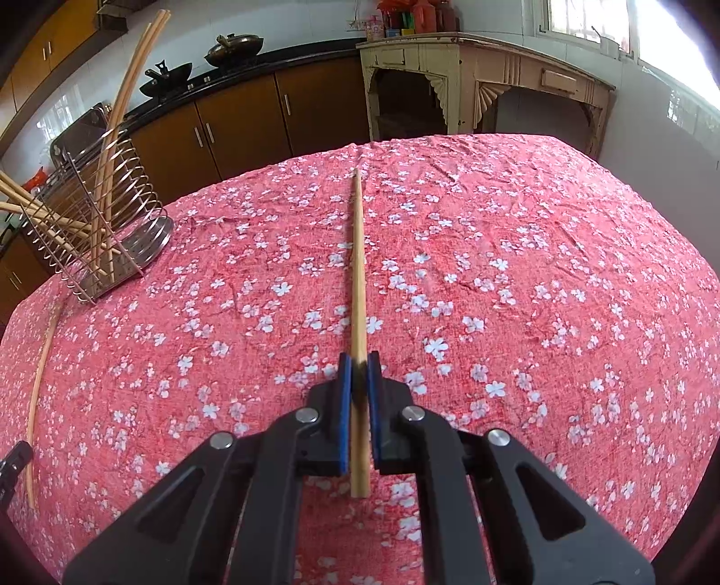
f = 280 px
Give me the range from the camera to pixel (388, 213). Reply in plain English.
Pixel (388, 213) appears at a camera distance of 8.4 in.

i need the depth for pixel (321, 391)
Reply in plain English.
Measured from the camera, pixel (321, 391) is 3.6 in away.

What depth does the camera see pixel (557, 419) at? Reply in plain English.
Pixel (557, 419) appears at a camera distance of 3.9 in.

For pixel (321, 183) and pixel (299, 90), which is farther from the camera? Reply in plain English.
In this photo, of pixel (321, 183) and pixel (299, 90), the more distant one is pixel (299, 90).

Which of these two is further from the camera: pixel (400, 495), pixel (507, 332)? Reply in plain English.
In terms of distance to the camera, between pixel (400, 495) and pixel (507, 332) the larger belongs to pixel (507, 332).

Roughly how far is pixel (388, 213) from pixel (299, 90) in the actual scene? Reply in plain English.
Pixel (388, 213) and pixel (299, 90) are 46.7 in apart.

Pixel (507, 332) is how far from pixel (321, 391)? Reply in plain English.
Between pixel (321, 391) and pixel (507, 332), the distance is 4.1 in.

